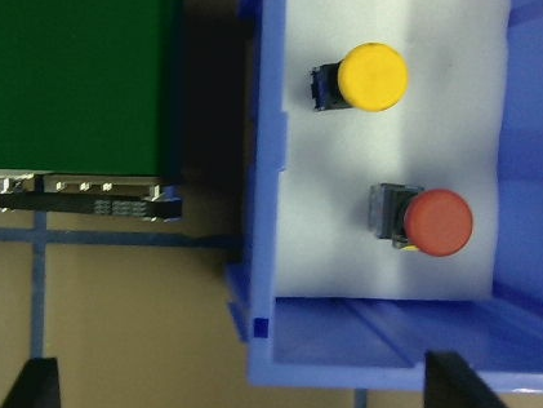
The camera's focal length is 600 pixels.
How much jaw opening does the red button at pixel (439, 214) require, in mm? That'd be about 37 mm.
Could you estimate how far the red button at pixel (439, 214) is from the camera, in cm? Depth: 33.3 cm.
